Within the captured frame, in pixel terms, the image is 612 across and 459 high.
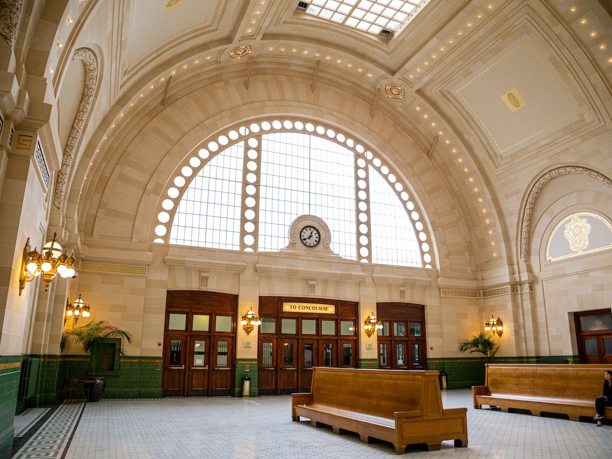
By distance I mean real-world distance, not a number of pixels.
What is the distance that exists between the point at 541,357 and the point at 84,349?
709 inches

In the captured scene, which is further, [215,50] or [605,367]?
[215,50]

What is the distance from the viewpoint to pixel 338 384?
35.2ft

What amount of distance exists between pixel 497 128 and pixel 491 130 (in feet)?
0.97

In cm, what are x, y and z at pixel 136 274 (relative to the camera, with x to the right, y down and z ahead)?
(-617, 165, 1688)

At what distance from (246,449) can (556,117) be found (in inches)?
659

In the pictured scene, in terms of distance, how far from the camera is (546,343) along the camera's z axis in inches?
776

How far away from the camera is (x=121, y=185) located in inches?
688

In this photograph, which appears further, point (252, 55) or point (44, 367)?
point (252, 55)

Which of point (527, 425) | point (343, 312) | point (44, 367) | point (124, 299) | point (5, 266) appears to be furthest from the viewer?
point (343, 312)

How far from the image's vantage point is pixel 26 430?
918 cm

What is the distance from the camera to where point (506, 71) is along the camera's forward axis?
17.9 m

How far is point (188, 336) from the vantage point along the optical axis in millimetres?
17476

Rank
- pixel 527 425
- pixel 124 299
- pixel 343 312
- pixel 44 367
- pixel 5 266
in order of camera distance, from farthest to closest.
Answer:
pixel 343 312 → pixel 124 299 → pixel 44 367 → pixel 527 425 → pixel 5 266

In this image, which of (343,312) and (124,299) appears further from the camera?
(343,312)

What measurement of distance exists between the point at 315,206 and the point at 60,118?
1187 cm

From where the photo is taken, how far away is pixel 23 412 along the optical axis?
1144cm

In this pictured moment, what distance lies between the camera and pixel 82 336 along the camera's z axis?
14901 millimetres

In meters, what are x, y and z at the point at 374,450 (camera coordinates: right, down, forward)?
(1.17, 3.79, 7.96)

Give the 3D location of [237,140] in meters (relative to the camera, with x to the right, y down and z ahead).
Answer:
(-2.95, -3.85, 20.01)

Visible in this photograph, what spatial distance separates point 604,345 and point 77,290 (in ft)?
63.7

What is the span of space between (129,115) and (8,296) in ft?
39.7

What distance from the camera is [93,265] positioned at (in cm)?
1639
